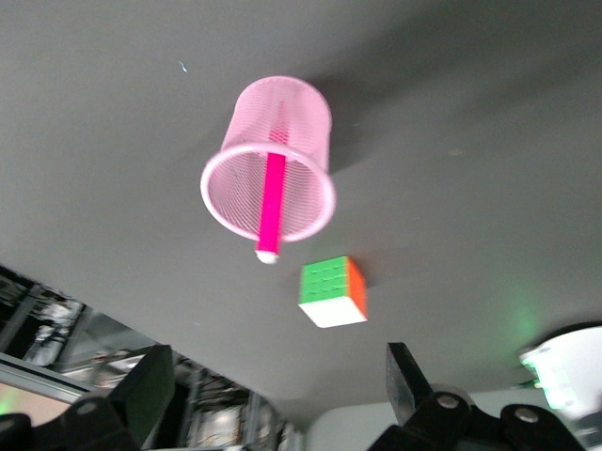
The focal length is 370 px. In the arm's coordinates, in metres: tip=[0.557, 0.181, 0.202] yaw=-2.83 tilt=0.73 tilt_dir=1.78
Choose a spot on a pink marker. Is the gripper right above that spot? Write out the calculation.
Pink marker: at (274, 201)
Going straight down, the gripper lands at: (312, 123)
Error right in the picture ≈ -0.021 m
Error up in the picture ≈ -0.013 m
Picture right, in the arm's axes = (cos(yaw), sin(yaw)) = (cos(-2.83), sin(-2.83)) = (-0.952, -0.307)
Picture up, in the arm's axes = (-sin(yaw), cos(yaw)) = (0.307, -0.952)
Move = error right × picture right + error up × picture up = -0.021 × (-0.952, -0.307) + (-0.013) × (0.307, -0.952) = (0.016, 0.019) m
New position = tip + move = (0.557, 0.181) + (0.016, 0.019) = (0.573, 0.200) m
Distance to move = √(0.016² + 0.019²) = 0.025 m
Lined up (within 0.02 m)? 0.025 ≥ 0.02, so no
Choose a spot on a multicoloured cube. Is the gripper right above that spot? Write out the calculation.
Multicoloured cube: at (331, 292)
Going straight down, the gripper lands at: (312, 123)
Error right in the picture ≈ 0.025 m
Error up in the picture ≈ -0.191 m
Picture right, in the arm's axes = (cos(yaw), sin(yaw)) = (cos(-2.83), sin(-2.83)) = (-0.952, -0.307)
Picture up, in the arm's axes = (-sin(yaw), cos(yaw)) = (0.307, -0.952)
Move = error right × picture right + error up × picture up = 0.025 × (-0.952, -0.307) + (-0.191) × (0.307, -0.952) = (-0.082, 0.174) m
New position = tip + move = (0.557, 0.181) + (-0.082, 0.174) = (0.475, 0.355) m
Distance to move = √((-0.082)² + 0.174²) = 0.192 m
Lined up (within 0.02 m)? 0.192 ≥ 0.02, so no
